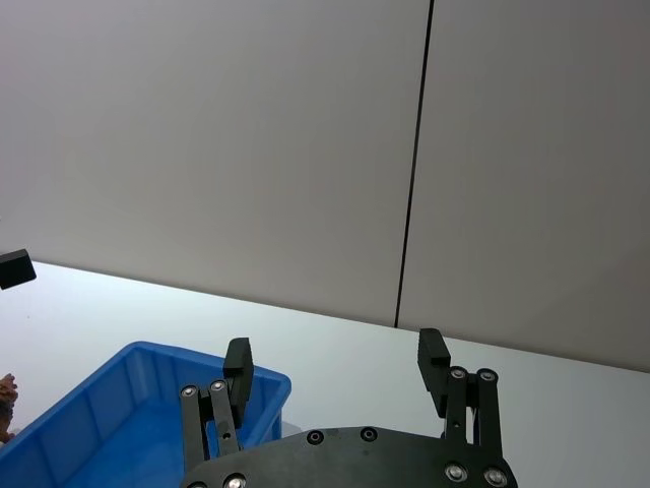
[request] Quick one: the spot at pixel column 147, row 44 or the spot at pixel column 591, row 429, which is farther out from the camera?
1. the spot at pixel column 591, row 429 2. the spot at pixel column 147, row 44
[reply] 2. the spot at pixel column 147, row 44
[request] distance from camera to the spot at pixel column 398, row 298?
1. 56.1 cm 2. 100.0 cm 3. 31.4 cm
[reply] 1. 56.1 cm
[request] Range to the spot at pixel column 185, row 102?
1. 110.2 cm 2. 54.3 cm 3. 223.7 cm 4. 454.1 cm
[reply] 2. 54.3 cm
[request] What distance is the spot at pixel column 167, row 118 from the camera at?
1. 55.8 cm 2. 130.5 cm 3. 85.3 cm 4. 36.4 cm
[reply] 1. 55.8 cm
